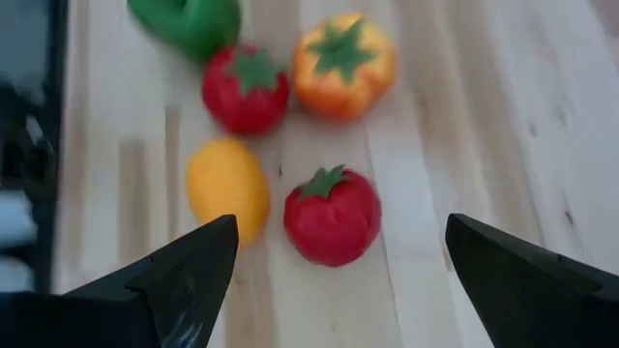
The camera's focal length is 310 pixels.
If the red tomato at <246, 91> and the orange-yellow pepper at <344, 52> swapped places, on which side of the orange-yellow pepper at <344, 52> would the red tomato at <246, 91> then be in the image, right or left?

right

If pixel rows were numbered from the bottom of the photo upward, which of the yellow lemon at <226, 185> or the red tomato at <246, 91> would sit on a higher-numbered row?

the red tomato

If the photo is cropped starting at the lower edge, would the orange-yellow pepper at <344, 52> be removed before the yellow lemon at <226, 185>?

no

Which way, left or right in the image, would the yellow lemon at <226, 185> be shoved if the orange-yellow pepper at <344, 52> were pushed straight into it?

left

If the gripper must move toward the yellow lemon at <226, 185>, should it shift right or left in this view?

left

